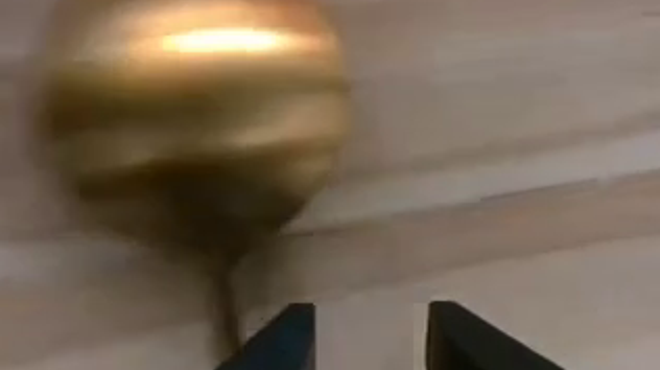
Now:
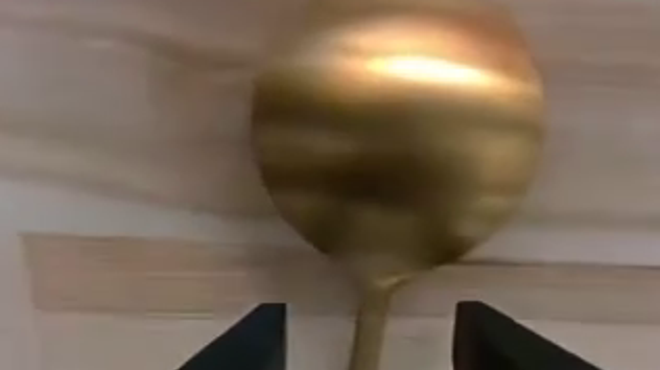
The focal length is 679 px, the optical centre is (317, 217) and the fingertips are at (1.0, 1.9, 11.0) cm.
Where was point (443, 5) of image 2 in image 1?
out of view
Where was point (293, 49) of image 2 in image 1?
[68, 44]
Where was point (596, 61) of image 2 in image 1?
out of view
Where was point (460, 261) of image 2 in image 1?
[292, 232]
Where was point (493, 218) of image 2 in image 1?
[316, 181]
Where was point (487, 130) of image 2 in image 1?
[295, 92]
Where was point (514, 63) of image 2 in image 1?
[305, 16]
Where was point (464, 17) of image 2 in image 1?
out of view
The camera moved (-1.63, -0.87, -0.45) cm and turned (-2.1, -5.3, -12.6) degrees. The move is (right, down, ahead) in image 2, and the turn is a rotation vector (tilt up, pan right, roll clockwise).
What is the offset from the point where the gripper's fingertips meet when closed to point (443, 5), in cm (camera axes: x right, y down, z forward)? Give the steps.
Same point in image 1: out of view, so can't triangulate
Depth ≈ 9.1 cm
Right of the camera = (x - centre x) × depth / focal length = (443 - 317) × 9.1 / 679 = 1.7 cm
Down from the camera = (y - centre y) × depth / focal length = (5 - 217) × 9.1 / 679 = -2.8 cm
From the fingertips = (right, down, depth) - fingertips = (1.7, -2.8, 9.1) - (1.0, 1.9, 11.0) = (0.7, -4.7, -1.9) cm
Is that point where the fingertips would close? no
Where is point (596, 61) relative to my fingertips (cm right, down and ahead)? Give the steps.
Same point in image 1: out of view, so can't triangulate
Depth ≈ 10.2 cm
Right of the camera = (x - centre x) × depth / focal length = (596 - 317) × 10.2 / 679 = 4.2 cm
Down from the camera = (y - centre y) × depth / focal length = (61 - 217) × 10.2 / 679 = -2.3 cm
From the fingertips = (right, down, depth) - fingertips = (4.2, -2.3, 10.2) - (1.0, 1.9, 11.0) = (3.2, -4.2, -0.8) cm
Is that point where the fingertips would close? no
